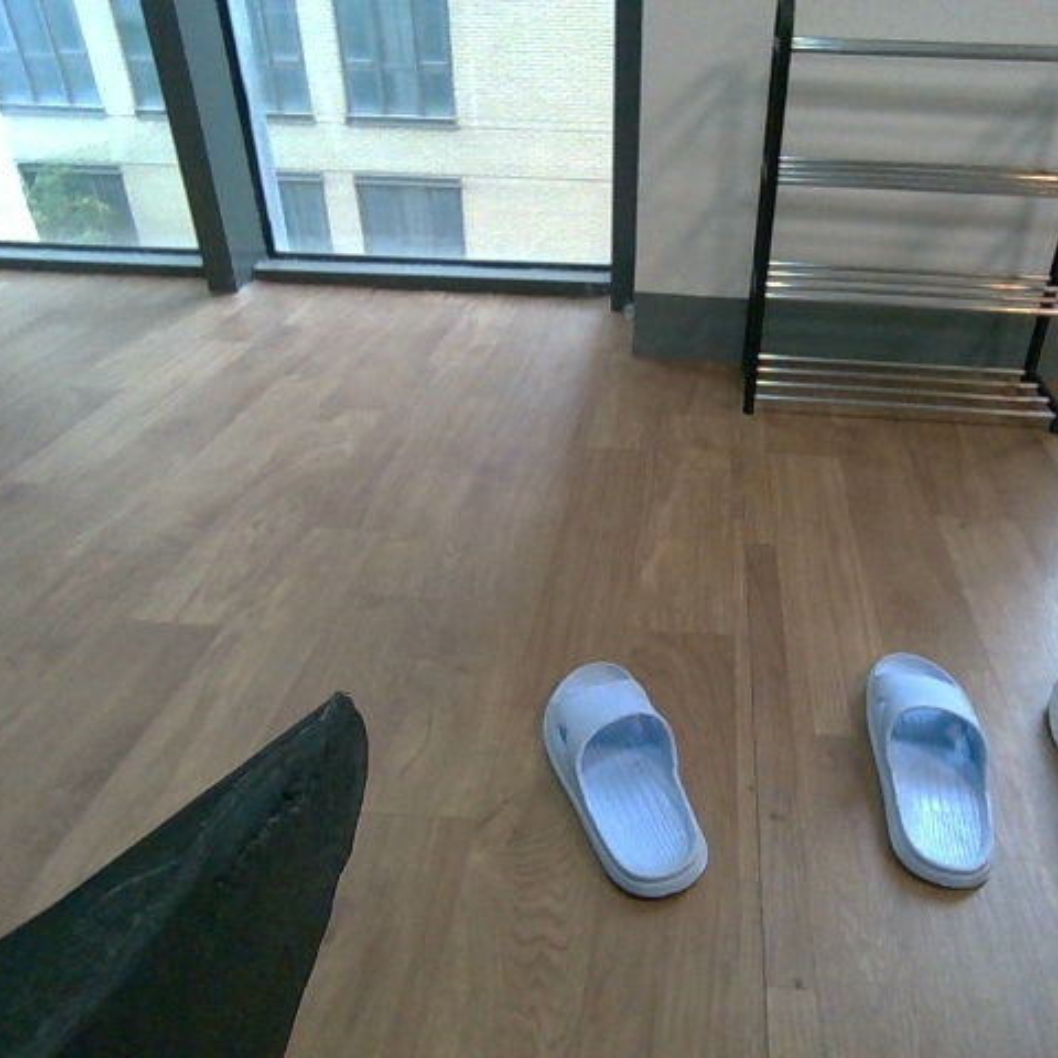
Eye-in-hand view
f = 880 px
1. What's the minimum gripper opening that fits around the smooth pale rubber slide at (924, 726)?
Around 9.5 cm
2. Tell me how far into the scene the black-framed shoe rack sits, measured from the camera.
Around 144.9 cm
